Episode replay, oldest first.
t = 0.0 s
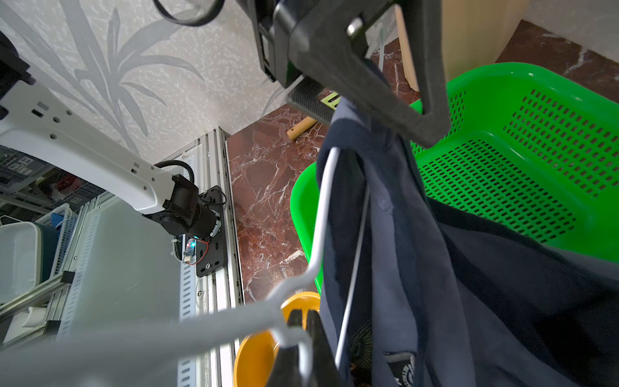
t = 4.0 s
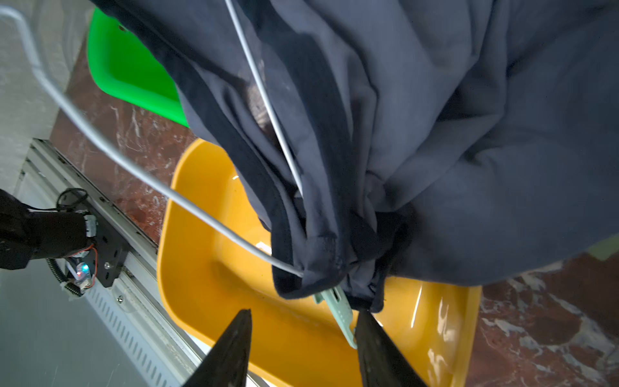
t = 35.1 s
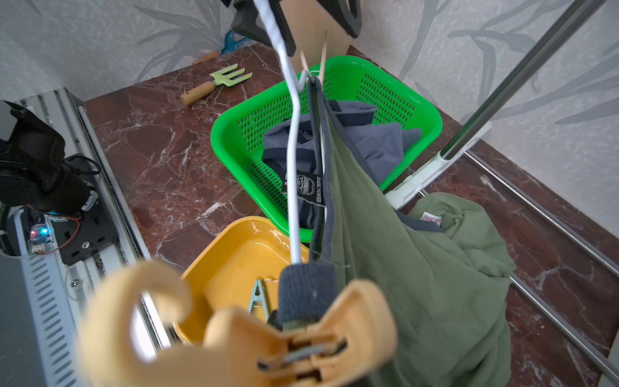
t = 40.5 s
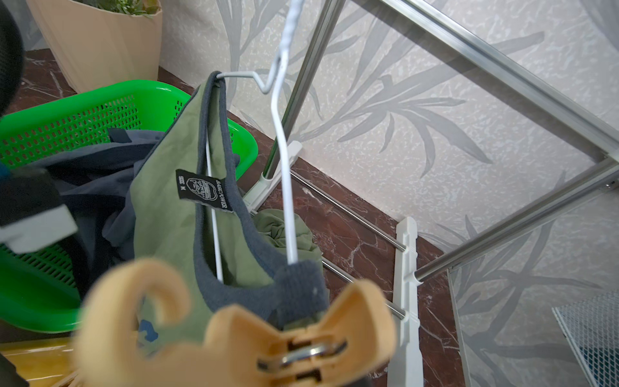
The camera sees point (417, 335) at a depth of 0.381 metres.
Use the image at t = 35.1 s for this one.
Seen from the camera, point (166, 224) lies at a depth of 0.366 metres.
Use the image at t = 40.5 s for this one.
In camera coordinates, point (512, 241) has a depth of 0.549 metres.
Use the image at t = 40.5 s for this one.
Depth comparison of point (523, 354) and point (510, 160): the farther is point (510, 160).
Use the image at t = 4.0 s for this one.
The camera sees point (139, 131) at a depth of 0.341 metres.
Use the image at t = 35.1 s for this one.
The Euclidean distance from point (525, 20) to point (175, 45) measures 0.780 metres.
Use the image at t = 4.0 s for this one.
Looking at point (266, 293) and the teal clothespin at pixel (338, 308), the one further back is point (266, 293).
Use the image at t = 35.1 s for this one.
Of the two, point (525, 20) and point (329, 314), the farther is point (525, 20).
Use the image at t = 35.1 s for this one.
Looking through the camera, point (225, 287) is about 0.324 metres away.
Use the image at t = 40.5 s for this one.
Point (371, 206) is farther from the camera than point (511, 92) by 0.203 metres.
